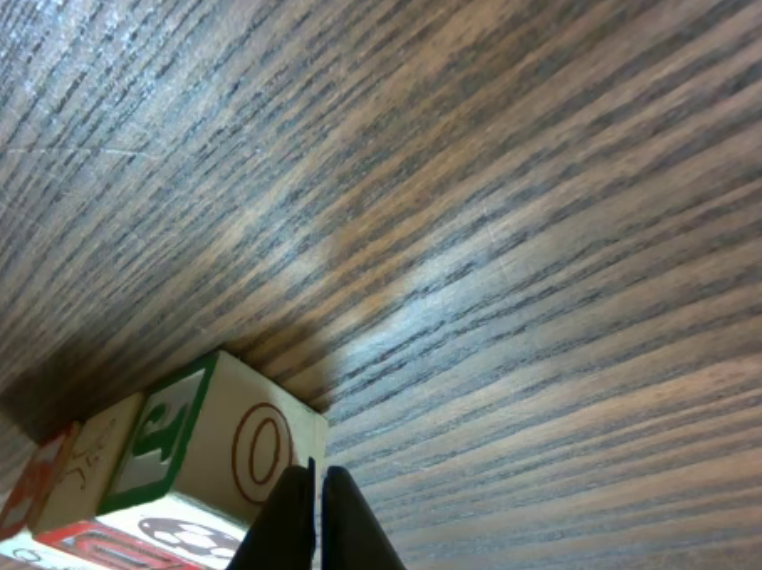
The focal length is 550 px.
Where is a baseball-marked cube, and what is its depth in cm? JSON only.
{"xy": [224, 430], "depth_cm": 9.8}
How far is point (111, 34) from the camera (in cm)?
6.2
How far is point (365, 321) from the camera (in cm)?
9.2
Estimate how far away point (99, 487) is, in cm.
10.8
